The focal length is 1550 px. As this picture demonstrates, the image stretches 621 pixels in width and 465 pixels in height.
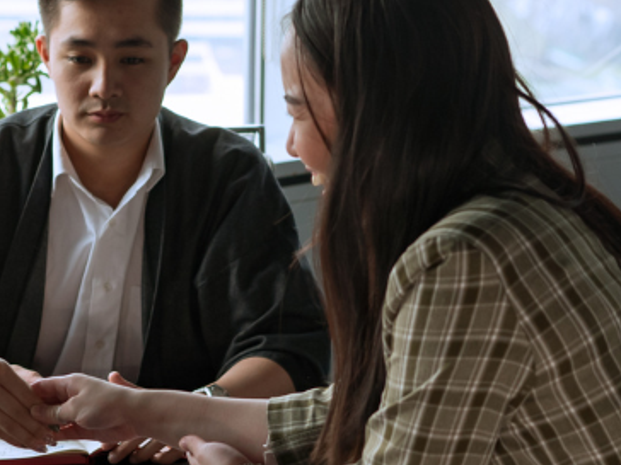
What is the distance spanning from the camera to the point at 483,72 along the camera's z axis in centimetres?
133

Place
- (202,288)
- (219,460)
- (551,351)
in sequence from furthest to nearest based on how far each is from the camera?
(202,288) → (219,460) → (551,351)

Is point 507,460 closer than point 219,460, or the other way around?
point 507,460

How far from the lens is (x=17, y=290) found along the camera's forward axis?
8.19 feet

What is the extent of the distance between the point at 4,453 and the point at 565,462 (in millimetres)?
957

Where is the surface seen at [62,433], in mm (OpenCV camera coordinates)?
(-309, 253, 1927)

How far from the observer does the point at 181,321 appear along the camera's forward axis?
8.34 ft

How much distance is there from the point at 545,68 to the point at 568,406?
11.8ft

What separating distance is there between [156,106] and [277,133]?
167 centimetres

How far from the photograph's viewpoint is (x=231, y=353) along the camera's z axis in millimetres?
2433

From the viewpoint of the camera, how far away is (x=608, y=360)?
123 centimetres

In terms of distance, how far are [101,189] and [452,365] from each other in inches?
57.3

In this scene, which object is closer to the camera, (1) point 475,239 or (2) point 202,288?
(1) point 475,239

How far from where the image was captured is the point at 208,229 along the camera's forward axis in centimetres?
260

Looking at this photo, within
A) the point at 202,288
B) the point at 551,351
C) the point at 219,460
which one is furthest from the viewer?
the point at 202,288

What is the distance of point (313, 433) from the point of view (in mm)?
1655

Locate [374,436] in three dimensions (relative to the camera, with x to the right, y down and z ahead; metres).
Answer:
(0.05, 0.16, 1.25)

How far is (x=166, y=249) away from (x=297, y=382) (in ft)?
1.05

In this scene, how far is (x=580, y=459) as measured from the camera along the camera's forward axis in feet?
4.04

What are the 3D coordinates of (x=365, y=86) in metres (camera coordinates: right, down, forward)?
(0.04, -0.12, 1.30)

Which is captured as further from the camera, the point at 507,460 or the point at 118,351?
the point at 118,351

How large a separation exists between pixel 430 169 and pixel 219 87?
2.86 meters

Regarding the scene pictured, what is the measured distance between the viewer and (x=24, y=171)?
8.41 ft
